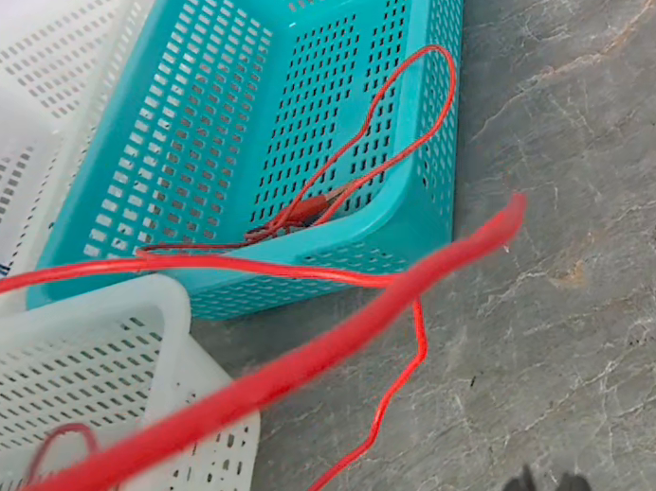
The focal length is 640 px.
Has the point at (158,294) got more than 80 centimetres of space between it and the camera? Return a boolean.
false
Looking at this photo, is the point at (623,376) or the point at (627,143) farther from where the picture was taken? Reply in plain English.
I'd go with the point at (627,143).
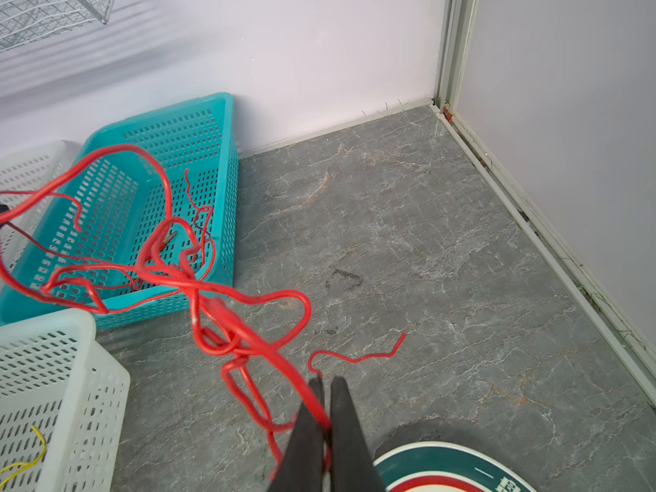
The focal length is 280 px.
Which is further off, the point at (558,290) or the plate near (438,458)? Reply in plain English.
That would be the point at (558,290).
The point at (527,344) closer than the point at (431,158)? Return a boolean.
true
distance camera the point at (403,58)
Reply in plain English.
Close to 49.3 centimetres.
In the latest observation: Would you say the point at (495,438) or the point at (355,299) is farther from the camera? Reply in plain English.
The point at (355,299) is the more distant one.
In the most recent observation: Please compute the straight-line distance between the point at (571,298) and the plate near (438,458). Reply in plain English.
It's about 21.4 centimetres.
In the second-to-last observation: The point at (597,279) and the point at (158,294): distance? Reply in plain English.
Around 22.7 centimetres, point to point.
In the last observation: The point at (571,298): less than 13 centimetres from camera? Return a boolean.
false
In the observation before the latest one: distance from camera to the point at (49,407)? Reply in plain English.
Depth: 48.9 centimetres.
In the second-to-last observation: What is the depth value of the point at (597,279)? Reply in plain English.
33.0 centimetres.
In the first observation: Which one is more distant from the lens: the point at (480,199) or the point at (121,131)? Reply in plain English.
the point at (121,131)
